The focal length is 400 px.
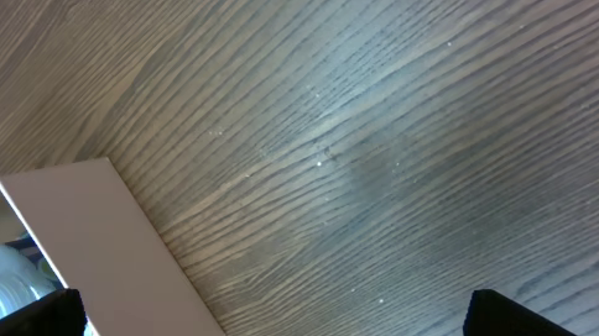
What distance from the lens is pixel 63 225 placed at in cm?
26.1

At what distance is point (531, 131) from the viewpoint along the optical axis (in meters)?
0.26

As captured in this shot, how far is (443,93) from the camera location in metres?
0.27

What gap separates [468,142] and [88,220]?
27.0 centimetres

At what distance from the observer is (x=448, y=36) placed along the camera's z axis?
0.26 meters

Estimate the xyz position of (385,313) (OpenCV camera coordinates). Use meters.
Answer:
(0.062, 0.106, 0.299)

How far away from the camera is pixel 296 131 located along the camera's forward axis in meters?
0.30

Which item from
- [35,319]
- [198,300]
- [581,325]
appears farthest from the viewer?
[198,300]

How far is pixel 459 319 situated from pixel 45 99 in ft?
1.28

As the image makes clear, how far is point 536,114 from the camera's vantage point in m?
0.26

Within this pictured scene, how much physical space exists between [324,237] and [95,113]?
225 millimetres

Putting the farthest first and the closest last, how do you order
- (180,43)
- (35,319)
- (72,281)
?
(180,43)
(72,281)
(35,319)

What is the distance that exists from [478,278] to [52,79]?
38.4cm

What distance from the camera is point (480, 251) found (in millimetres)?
277

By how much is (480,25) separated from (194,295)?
291 mm

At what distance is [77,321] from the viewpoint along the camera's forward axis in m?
0.09

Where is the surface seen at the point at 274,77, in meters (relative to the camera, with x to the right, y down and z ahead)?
(-0.019, -0.067, 0.296)

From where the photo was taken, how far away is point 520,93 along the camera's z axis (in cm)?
25.8

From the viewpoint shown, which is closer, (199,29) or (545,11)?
(545,11)

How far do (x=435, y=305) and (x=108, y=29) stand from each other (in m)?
0.34

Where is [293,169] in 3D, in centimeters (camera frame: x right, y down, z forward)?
(-0.5, 0.1, 30.1)

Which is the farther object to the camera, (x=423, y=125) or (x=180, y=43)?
(x=180, y=43)

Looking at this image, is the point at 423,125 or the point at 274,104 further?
the point at 274,104
